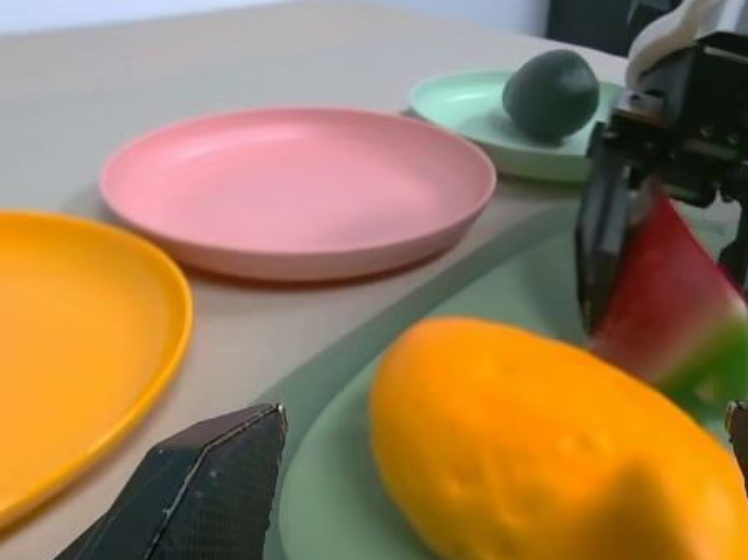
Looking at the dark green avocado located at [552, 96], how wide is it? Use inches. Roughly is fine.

I'd say 2 inches.

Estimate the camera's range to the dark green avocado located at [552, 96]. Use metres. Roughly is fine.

Roughly 0.39 metres.

